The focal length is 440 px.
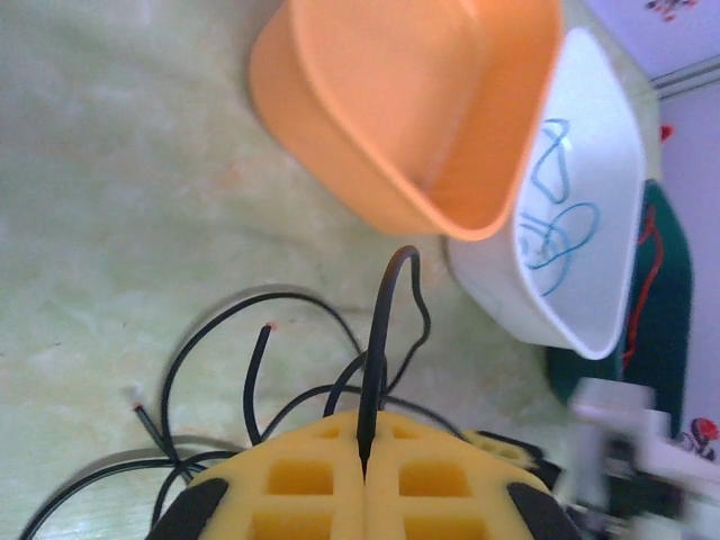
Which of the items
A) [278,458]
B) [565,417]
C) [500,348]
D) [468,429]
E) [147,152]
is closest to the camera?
[278,458]

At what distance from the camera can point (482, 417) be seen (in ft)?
1.08

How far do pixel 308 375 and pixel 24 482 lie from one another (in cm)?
12.3

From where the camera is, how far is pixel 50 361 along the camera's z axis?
0.16m

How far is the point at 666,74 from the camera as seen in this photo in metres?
0.70

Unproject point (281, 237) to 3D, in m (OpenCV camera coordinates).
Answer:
(-0.041, -0.017, 0.231)

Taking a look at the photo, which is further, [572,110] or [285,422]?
[572,110]

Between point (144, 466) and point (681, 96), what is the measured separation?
881 millimetres

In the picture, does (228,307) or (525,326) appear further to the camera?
(525,326)

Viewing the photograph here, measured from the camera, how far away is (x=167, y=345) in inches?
7.50

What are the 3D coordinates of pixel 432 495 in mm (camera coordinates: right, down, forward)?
(11, 36, 69)

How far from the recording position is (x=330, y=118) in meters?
0.18

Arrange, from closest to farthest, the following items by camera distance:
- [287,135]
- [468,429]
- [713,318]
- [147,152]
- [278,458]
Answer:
[278,458], [147,152], [287,135], [468,429], [713,318]

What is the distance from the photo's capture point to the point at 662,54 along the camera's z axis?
655 mm

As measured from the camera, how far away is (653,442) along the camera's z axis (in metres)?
0.15

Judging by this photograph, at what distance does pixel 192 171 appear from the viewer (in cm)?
20.4

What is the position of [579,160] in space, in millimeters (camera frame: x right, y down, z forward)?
(218, -109, 436)

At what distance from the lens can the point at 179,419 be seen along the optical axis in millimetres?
191

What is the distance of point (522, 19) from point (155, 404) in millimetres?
357

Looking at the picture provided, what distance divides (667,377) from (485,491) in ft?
1.61

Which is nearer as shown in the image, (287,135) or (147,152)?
(147,152)

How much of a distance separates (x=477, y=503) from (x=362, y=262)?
0.695 feet
